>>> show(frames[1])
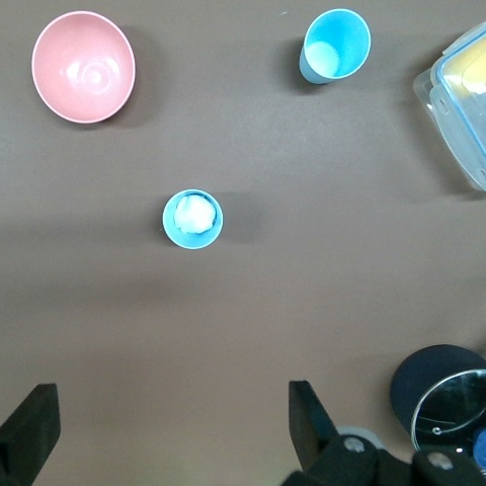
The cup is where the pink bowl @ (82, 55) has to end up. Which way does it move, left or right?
right
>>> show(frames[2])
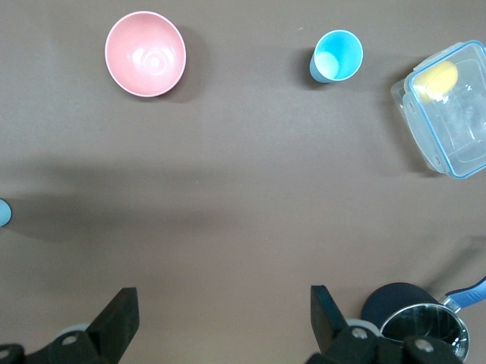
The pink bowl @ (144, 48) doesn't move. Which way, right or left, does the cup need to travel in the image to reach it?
left
